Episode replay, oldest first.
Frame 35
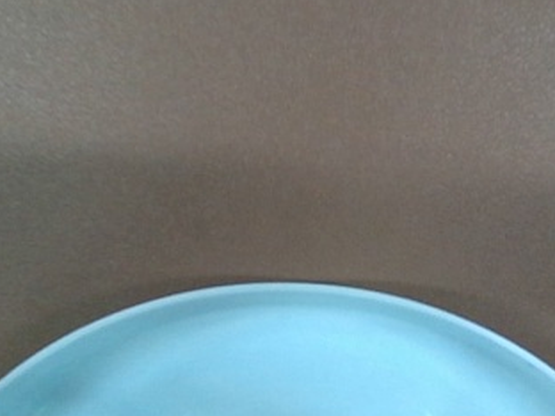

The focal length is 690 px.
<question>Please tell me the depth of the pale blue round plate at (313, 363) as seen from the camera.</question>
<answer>15.6 cm</answer>
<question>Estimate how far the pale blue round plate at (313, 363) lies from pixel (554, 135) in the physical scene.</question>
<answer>7.4 cm</answer>
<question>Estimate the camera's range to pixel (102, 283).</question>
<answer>16.3 cm</answer>
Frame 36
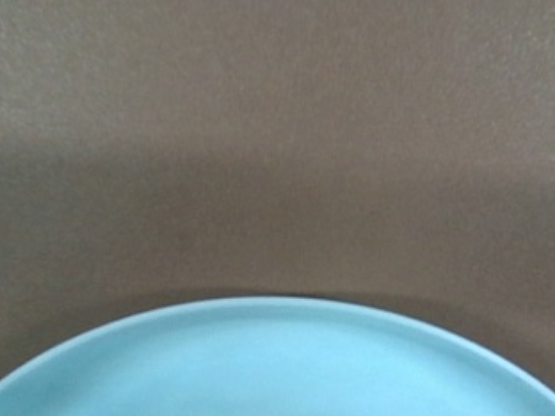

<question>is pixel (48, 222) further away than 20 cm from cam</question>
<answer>no</answer>
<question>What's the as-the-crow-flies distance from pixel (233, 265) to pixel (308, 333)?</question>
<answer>2.3 cm</answer>
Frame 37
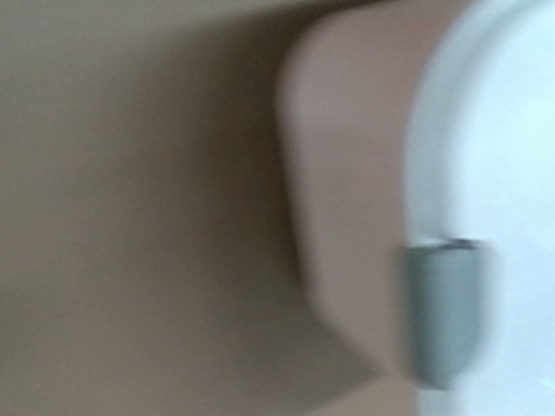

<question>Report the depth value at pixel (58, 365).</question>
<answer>36.0 cm</answer>
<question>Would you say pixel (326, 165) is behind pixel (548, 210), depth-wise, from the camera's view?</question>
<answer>yes</answer>
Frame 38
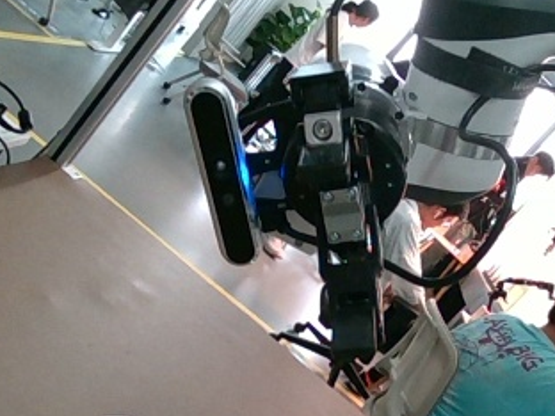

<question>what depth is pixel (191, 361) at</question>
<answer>110.0 cm</answer>
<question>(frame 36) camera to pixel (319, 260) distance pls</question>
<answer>15.6 cm</answer>
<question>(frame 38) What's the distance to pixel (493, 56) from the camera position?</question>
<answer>45.0 cm</answer>
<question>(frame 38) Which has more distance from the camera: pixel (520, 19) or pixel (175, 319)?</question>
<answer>pixel (175, 319)</answer>
